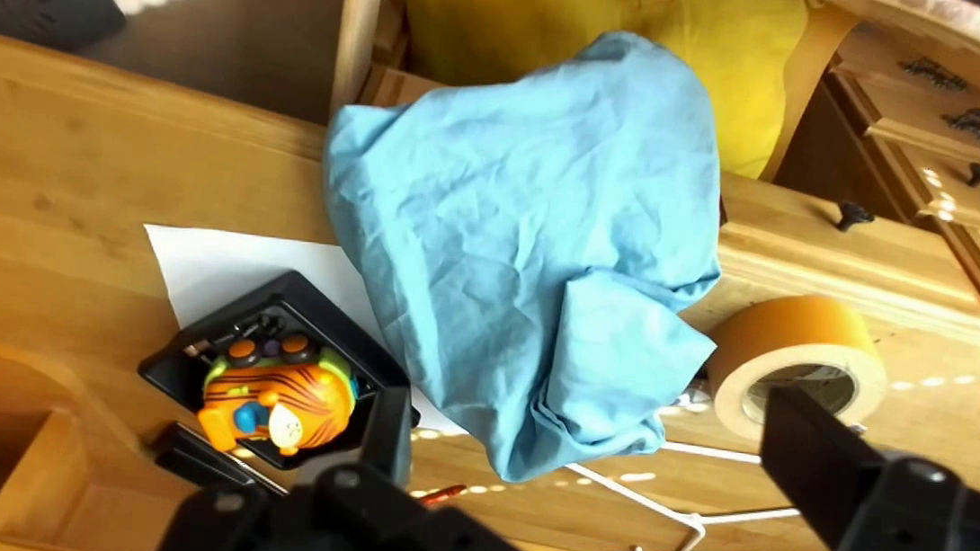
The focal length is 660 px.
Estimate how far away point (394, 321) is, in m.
0.459
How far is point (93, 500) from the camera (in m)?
0.713
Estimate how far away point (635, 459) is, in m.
0.645
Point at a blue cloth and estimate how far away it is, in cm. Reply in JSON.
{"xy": [530, 226], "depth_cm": 41.0}
